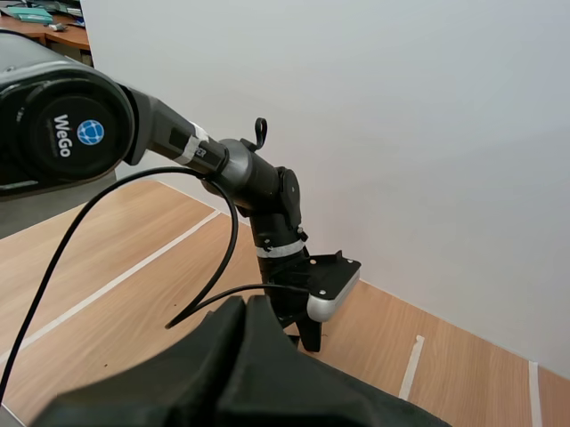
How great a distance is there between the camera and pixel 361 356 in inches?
19.45

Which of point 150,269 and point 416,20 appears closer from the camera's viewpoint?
point 416,20

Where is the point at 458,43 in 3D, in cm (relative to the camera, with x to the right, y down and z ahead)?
(19.5, -20.0, 39.3)

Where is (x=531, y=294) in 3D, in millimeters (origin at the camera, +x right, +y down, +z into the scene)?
(343, 111, 483)

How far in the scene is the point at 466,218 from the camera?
480 mm

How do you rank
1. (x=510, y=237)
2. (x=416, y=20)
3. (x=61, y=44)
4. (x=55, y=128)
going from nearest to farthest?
(x=55, y=128), (x=416, y=20), (x=510, y=237), (x=61, y=44)

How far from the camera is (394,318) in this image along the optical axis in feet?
1.836

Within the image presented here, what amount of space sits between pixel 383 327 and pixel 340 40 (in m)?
0.426

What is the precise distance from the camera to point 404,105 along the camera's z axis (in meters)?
0.453

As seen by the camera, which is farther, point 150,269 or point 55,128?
point 150,269

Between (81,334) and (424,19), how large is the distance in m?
0.587

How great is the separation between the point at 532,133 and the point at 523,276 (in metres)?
0.201

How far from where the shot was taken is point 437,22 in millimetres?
393

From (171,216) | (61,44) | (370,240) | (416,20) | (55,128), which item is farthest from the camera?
(61,44)

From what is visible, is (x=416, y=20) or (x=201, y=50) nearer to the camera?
(x=416, y=20)

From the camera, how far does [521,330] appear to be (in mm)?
514

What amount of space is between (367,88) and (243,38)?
20.7 cm

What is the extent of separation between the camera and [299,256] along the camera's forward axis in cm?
42.7

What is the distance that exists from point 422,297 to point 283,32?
469 millimetres

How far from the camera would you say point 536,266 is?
46.2 cm

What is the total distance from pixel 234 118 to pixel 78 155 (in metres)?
0.426

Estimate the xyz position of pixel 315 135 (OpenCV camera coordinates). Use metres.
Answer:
(0.042, -0.127, 0.540)

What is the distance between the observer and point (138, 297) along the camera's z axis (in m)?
0.520
